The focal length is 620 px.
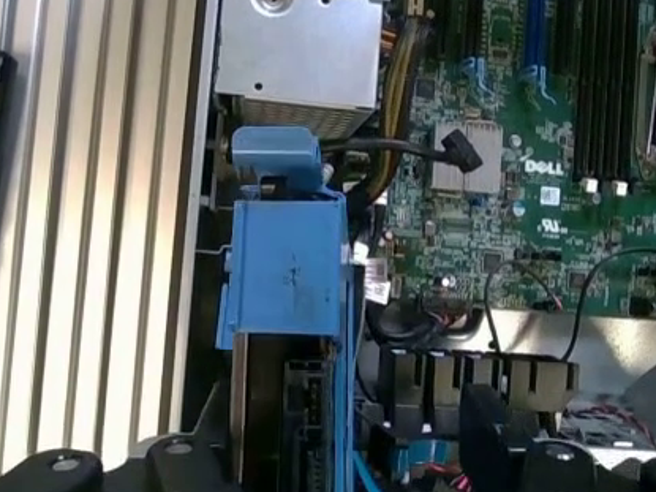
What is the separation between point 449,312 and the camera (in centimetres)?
39.9

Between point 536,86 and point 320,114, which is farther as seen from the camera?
point 536,86

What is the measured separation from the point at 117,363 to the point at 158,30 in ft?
0.705

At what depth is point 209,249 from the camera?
25.2 centimetres

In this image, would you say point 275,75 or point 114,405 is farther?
point 114,405

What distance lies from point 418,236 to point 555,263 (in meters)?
0.094

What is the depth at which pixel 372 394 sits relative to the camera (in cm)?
36.7

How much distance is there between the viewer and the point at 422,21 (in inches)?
12.65

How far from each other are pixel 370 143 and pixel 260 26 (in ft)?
0.293

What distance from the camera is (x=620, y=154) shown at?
1.352 ft

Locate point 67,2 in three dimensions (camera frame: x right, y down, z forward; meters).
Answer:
(-0.168, -0.157, 0.389)

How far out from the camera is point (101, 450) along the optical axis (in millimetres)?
389

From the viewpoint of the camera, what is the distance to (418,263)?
399mm

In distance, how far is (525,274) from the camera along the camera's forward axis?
40.8cm

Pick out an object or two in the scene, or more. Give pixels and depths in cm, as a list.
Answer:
- power supply [301, 19]: 24.0 cm

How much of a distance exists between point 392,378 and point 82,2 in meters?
0.303

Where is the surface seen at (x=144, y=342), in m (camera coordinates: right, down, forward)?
(-0.116, 0.061, 0.392)

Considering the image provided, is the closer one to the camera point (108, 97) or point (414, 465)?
point (414, 465)
